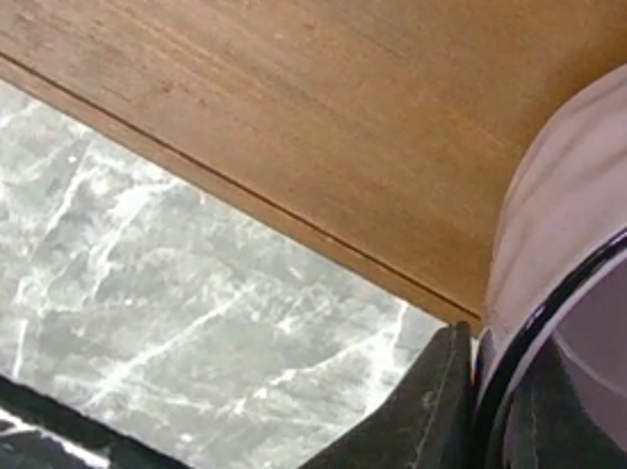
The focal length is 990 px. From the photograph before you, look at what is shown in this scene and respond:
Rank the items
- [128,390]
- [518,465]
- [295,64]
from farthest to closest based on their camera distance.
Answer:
1. [128,390]
2. [295,64]
3. [518,465]

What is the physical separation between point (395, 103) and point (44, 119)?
0.293ft

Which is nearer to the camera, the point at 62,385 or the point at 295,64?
the point at 295,64

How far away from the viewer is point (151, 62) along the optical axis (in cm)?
20.8

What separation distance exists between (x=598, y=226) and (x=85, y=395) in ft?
0.63

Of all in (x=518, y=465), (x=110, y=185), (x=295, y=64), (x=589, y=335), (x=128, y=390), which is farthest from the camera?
(x=128, y=390)

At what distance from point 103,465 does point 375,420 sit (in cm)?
19.2

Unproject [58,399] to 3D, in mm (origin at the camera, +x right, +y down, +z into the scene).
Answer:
(-64, 43, 277)

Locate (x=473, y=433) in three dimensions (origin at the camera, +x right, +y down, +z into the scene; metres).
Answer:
(0.016, 0.020, 0.100)

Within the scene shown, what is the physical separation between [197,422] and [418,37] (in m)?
0.13

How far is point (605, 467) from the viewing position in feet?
0.29

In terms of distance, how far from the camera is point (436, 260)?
0.21 meters

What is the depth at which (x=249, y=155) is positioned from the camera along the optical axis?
0.695ft

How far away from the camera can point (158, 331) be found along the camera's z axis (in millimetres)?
264

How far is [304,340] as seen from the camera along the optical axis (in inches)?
10.15

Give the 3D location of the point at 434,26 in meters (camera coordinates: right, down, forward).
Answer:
(0.024, -0.041, 0.194)

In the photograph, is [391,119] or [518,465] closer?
[518,465]

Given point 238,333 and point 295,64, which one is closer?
point 295,64

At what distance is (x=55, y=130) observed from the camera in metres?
0.25

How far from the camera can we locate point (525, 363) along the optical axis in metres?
0.11

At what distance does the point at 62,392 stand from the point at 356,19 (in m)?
0.14

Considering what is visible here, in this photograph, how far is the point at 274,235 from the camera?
0.25m

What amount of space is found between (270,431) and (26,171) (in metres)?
0.09
